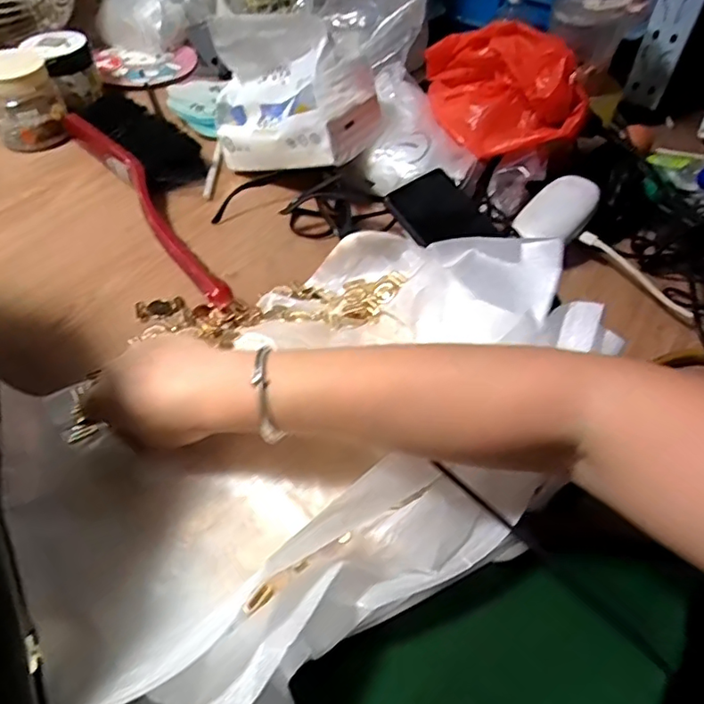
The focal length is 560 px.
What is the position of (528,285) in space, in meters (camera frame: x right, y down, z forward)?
(0.113, -0.042, 0.359)

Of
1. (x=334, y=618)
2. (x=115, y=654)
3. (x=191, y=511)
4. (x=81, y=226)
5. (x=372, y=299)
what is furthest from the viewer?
(x=81, y=226)

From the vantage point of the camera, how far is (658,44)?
678 mm

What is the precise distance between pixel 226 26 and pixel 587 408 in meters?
0.47

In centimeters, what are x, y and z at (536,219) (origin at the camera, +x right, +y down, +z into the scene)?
(17.7, -12.8, 54.3)

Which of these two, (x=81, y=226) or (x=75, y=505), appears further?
(x=81, y=226)

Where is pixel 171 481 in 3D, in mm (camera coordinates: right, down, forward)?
(-114, 82, 356)

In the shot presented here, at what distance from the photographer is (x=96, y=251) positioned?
0.57m

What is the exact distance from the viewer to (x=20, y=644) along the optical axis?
0.23 metres

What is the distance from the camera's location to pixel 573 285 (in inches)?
21.34

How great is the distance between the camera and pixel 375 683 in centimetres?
31.4

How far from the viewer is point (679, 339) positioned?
0.48 metres

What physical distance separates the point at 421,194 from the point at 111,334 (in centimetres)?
29.9

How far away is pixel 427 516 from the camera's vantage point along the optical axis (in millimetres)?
331

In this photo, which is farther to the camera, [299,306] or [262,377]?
[299,306]

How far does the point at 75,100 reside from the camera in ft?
2.26

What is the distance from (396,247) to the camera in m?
0.49

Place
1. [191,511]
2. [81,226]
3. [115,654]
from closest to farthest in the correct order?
[115,654]
[191,511]
[81,226]

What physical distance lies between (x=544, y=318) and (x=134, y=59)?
738 mm

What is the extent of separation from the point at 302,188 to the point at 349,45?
0.20 meters

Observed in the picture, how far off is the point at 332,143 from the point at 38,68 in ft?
1.22

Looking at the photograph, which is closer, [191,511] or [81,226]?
[191,511]

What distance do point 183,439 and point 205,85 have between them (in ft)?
2.00
